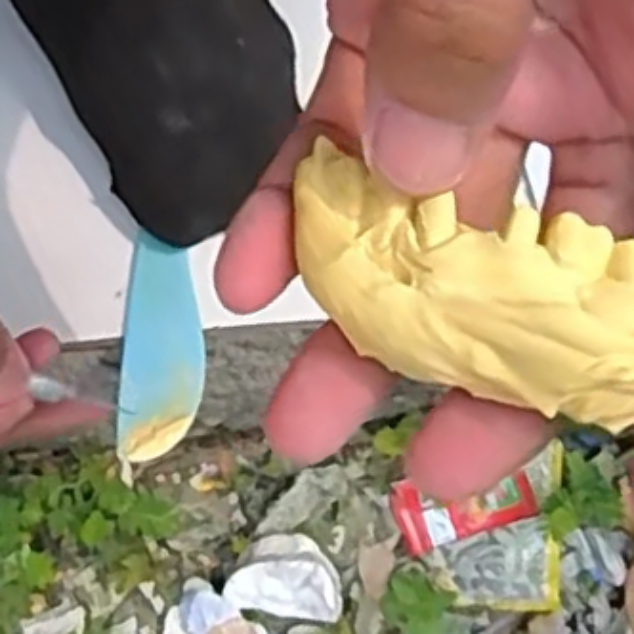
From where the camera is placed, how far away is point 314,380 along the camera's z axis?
173mm

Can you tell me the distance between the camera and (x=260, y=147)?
423 millimetres

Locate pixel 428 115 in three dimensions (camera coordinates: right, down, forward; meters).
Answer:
(0.016, -0.028, 0.156)

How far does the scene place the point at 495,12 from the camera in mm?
145

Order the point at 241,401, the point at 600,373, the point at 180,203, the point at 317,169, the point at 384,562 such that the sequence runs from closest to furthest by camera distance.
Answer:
the point at 600,373 < the point at 317,169 < the point at 180,203 < the point at 241,401 < the point at 384,562

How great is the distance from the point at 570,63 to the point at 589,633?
41.4 centimetres

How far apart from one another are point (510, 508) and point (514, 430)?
387 millimetres

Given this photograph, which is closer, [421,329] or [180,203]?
[421,329]

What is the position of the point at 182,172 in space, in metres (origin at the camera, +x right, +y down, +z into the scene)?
(-0.050, -0.053, 0.415)

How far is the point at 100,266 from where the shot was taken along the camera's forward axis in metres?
0.43

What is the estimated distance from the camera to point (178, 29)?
0.42 meters

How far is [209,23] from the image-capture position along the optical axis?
429 mm

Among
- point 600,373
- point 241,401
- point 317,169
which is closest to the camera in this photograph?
point 600,373

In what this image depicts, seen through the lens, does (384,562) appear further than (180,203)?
Yes

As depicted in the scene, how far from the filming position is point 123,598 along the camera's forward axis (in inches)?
20.21

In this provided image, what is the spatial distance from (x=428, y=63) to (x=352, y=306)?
1.43 inches

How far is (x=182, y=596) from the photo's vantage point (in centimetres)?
51.0

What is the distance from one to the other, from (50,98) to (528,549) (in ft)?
1.00

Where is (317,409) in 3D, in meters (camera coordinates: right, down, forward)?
(0.000, 0.014, 0.172)

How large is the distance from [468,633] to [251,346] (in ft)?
0.63

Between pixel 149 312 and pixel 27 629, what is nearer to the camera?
pixel 149 312

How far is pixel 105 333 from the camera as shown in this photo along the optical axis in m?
0.42

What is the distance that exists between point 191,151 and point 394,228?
0.26m
